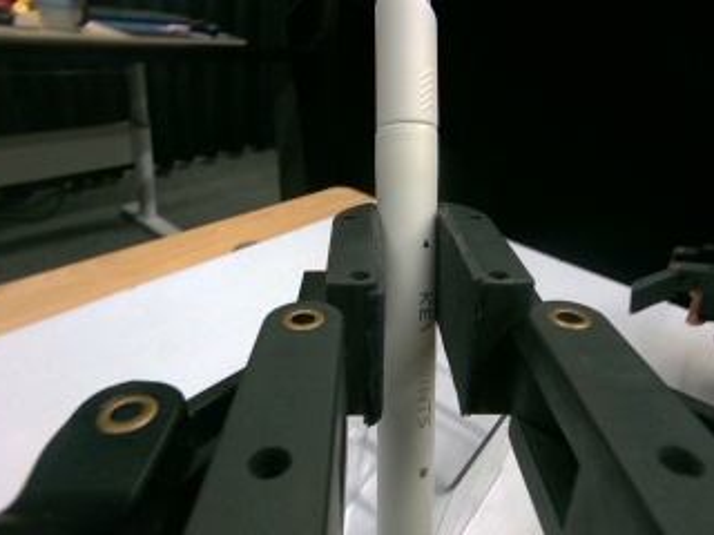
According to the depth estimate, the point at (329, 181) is 153.1 cm from the camera.
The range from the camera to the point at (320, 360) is 6.4 cm.
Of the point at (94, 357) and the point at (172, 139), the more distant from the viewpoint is the point at (172, 139).
